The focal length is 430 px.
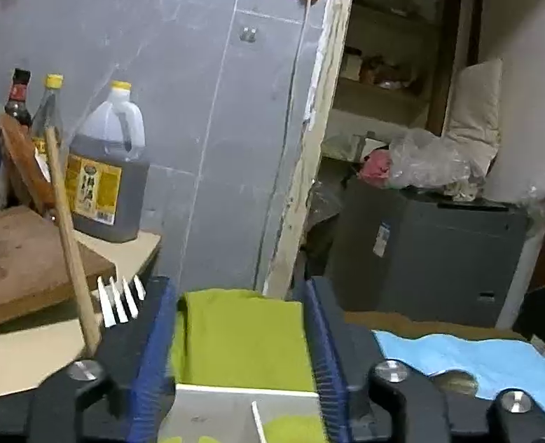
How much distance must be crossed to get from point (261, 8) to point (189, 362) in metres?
0.586

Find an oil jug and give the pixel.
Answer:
(107, 175)

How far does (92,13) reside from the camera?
654 mm

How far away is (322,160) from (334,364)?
1.966 meters

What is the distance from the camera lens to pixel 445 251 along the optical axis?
1.199 meters

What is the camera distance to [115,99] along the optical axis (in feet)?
2.073

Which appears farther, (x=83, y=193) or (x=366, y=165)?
(x=366, y=165)

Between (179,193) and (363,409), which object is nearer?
(363,409)

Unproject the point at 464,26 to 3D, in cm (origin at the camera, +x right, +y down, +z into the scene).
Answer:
(97.1, -93.0, 181.7)

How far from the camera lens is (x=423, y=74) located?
1.989 m

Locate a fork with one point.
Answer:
[120,298]

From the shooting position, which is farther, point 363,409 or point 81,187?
point 81,187

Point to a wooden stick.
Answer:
(71, 237)

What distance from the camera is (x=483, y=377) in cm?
43.9

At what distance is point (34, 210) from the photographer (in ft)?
1.835

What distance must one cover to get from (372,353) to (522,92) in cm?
164.2

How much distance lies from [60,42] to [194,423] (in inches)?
28.53

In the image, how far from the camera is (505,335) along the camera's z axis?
551 mm

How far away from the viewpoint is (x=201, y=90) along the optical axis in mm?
703

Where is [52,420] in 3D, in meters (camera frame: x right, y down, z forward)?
(-0.037, 0.036, 0.063)
